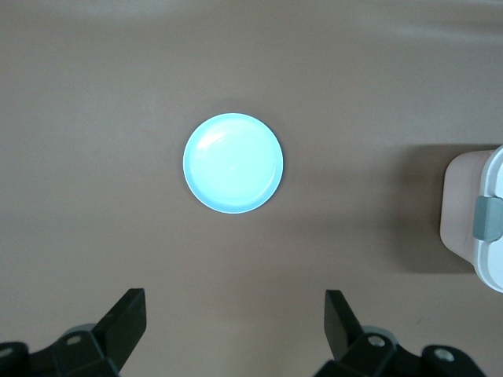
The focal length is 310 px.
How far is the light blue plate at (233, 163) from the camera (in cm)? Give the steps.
Physical size ≈ 18.7 cm
Opposite edges: (233, 113), (233, 214)
Size in the image = 214 − 113 = 101 px
Distance = focal length × physical size ÷ size in the image = 310 × 18.7 ÷ 101 = 57.4 cm
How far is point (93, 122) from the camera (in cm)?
57.1
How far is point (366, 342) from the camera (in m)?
0.10
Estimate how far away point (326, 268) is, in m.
0.61
